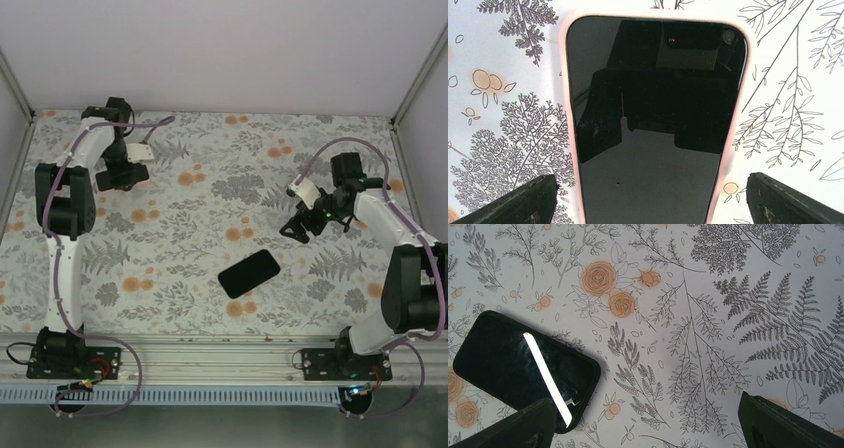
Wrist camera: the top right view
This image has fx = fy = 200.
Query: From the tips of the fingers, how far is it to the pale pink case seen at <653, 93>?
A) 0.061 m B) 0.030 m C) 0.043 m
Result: C)
